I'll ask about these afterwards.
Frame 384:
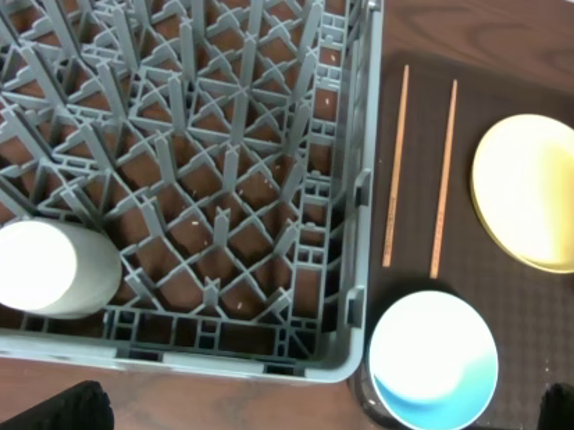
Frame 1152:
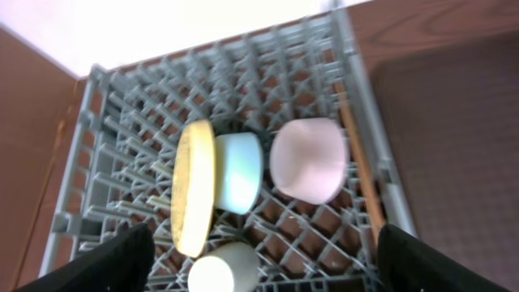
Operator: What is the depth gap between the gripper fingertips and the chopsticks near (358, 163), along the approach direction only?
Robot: ~26.8cm.
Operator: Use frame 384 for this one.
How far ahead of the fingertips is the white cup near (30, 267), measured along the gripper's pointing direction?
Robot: ~17.7cm.
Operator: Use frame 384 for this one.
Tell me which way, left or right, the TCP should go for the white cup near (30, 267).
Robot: Left.
